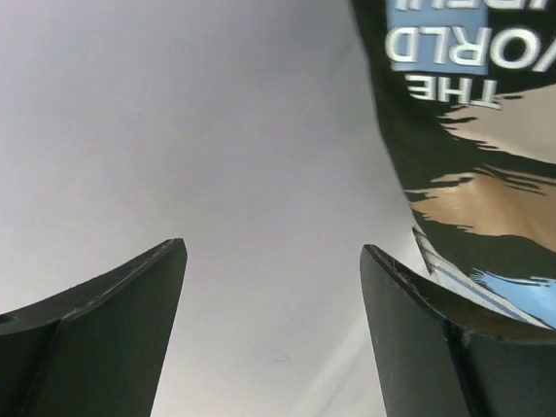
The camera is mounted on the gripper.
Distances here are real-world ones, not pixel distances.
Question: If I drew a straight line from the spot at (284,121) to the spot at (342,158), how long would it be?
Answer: 5.8 cm.

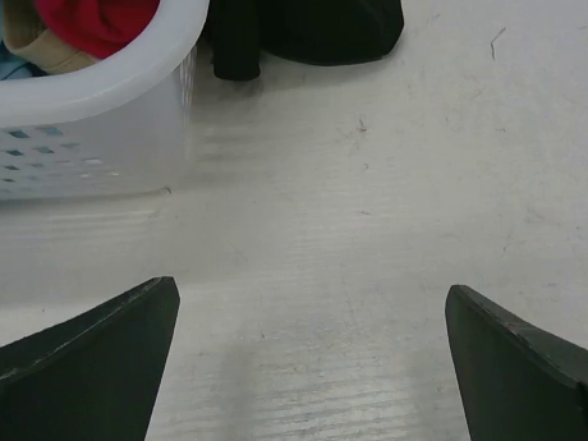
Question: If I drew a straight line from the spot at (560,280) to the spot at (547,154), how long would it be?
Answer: 6.3 cm.

